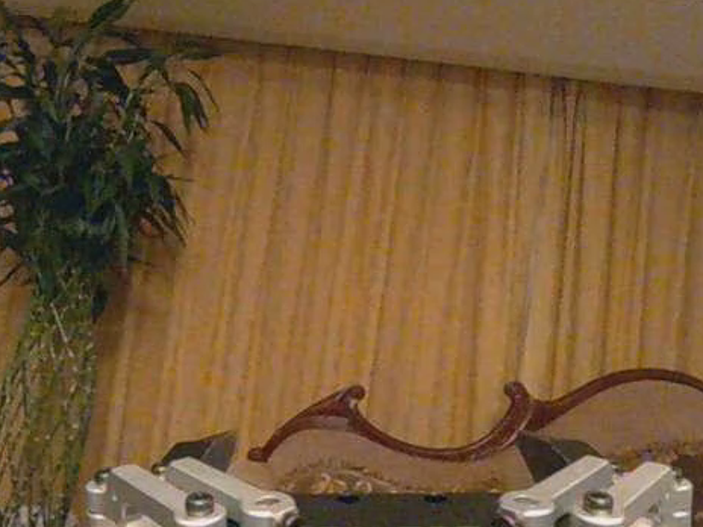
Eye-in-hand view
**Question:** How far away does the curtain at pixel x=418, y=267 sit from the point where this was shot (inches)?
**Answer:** Roughly 104.2 in.

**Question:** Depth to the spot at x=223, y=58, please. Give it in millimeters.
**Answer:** Roughly 2737 mm.

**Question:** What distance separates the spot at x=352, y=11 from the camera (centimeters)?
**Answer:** Roughly 235.3 cm.

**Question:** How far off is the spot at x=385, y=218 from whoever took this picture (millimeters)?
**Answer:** Roughly 2673 mm.

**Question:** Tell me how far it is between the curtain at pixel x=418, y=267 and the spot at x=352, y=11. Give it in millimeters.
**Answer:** Roughly 1070 mm.

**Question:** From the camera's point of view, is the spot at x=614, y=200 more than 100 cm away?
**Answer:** Yes.

